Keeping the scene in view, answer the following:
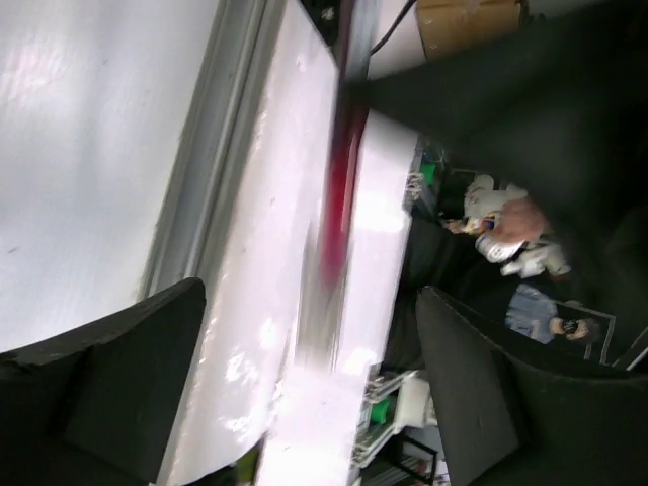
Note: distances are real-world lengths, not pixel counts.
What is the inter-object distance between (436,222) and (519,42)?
94.3cm

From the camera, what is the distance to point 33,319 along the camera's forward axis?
19.0 cm

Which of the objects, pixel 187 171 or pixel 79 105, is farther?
pixel 187 171

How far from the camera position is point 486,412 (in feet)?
0.280

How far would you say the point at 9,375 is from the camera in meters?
0.061

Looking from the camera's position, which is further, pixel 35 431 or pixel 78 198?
pixel 78 198

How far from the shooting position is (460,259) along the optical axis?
3.347 feet

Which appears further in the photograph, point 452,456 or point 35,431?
point 452,456

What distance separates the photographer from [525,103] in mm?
93

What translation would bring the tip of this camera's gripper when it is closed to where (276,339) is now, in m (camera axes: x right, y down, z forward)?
(-0.042, 0.079, 0.259)

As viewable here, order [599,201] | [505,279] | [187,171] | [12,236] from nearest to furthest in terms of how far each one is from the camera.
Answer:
[599,201]
[12,236]
[187,171]
[505,279]

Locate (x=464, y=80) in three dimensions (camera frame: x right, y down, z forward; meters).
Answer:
(0.034, -0.040, 0.095)

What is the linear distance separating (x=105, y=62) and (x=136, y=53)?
21 millimetres

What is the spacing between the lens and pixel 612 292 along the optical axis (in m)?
0.129

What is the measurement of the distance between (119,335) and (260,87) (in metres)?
0.274

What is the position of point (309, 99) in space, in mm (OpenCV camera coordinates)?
(-14, -144, 390)

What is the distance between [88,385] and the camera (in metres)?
0.080

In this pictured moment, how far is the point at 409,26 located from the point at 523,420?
2.353ft

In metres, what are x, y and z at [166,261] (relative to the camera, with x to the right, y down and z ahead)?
(-0.106, 0.010, 0.267)

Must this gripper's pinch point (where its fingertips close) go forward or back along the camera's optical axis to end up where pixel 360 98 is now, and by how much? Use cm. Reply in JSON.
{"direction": "back", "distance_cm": 4.5}

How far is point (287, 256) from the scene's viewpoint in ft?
1.312

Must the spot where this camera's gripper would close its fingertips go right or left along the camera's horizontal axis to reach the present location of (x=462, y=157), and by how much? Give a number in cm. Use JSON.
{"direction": "right", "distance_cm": 4.1}

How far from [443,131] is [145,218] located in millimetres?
198

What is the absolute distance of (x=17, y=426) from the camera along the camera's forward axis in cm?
6.2

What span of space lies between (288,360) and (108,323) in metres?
0.364

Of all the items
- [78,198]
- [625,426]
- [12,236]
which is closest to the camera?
[625,426]

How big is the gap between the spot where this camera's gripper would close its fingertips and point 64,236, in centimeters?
13.5
